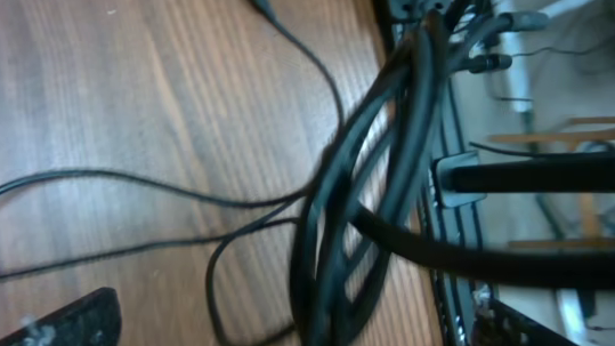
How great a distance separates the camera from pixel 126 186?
26.8 centimetres

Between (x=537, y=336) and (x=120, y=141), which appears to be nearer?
(x=537, y=336)

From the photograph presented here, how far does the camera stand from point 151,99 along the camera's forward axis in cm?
27.6

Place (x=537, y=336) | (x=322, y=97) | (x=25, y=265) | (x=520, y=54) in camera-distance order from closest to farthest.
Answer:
(x=537, y=336) < (x=25, y=265) < (x=322, y=97) < (x=520, y=54)

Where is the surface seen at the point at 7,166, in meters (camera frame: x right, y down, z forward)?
(-0.201, -0.005, 0.243)

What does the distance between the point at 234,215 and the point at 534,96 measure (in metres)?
1.71

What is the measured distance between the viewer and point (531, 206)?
159.0 centimetres

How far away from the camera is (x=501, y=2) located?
1.55 metres

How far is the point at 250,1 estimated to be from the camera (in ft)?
1.01

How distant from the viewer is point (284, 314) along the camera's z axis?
1.005 ft

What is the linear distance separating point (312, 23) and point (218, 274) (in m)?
0.23

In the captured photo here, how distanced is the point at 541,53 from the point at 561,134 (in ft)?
1.30

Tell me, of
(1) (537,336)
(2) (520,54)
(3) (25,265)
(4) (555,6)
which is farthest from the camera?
(2) (520,54)

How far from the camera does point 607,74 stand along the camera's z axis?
1652 millimetres

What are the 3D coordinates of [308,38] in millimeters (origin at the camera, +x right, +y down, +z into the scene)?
(1, -118, 325)

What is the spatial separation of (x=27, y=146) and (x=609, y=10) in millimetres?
2033

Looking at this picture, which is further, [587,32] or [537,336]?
[587,32]

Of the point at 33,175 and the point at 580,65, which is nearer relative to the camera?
the point at 33,175

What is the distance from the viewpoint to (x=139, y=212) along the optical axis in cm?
27.0

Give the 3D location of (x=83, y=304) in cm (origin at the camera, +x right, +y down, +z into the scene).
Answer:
(-4.8, 2.8, 7.8)

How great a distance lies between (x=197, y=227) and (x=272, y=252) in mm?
63

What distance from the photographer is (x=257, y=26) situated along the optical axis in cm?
30.8

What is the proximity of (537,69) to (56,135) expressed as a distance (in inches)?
72.64
